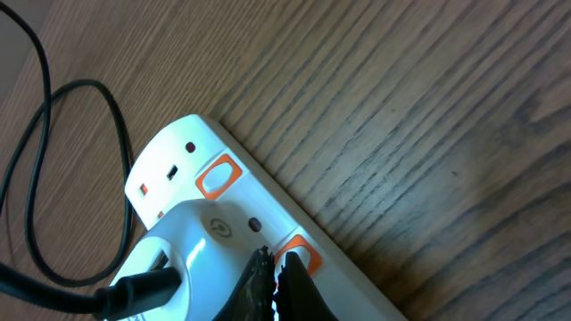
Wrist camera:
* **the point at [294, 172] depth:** 149 mm
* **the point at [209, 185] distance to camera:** 140 mm
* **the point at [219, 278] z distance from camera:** 97 mm
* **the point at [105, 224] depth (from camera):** 215 mm
